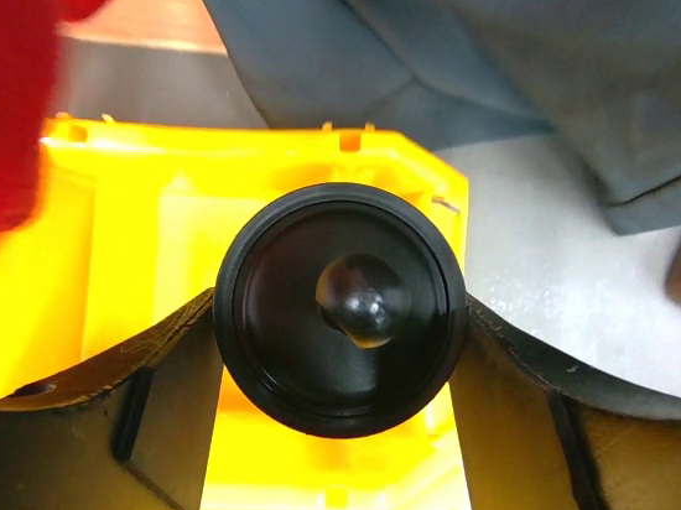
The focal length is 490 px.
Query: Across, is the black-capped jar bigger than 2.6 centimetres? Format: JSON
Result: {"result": true}
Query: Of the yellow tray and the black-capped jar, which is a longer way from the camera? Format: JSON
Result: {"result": "yellow tray"}
